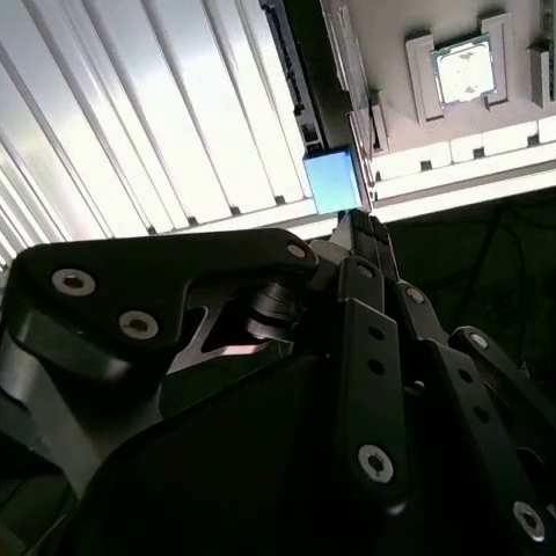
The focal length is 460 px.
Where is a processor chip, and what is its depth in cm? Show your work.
Pixel: (463, 68)
Edge pixels: (459, 44), (469, 100)
Size in the image = sqrt((469 - 459)^2 + (100 - 44)^2) = 57 px
Real size: about 3.5 cm
Distance from the camera = focal length * real size / size in the image = 460 * 3.5 / 57 = 28.2 cm
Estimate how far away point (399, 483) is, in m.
0.064
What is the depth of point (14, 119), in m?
0.352
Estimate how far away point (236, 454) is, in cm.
6.6
